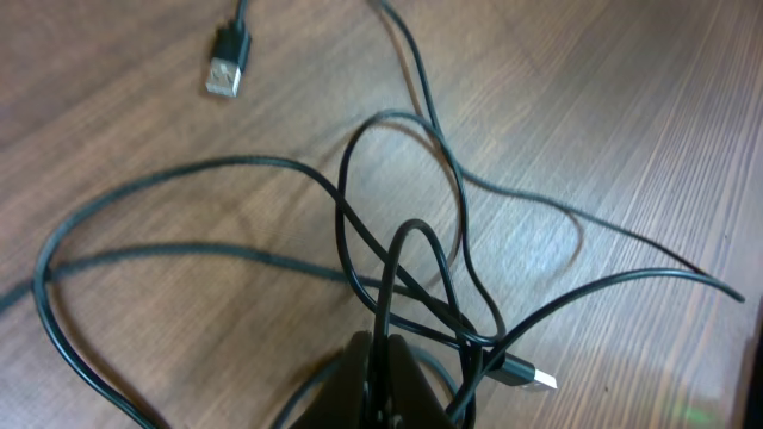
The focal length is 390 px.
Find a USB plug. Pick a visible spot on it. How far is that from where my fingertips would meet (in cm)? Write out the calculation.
Where the fingertips would meet: pixel (378, 352), depth ≈ 9.5 cm
USB plug: pixel (231, 45), depth ≈ 16.6 cm
Forward = object depth - fingertip depth = 16.6 - 9.5 = 7.1 cm
Right of the fingertips ≈ -6.4 cm
Down from the fingertips ≈ -10.7 cm
Straight-line distance = √(forward² + right² + down²) = √(7.1² + (-6.4)² + (-10.7)²) = 14.3 cm
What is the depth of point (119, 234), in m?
0.144
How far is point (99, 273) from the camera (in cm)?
14.0
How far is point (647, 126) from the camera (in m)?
0.335
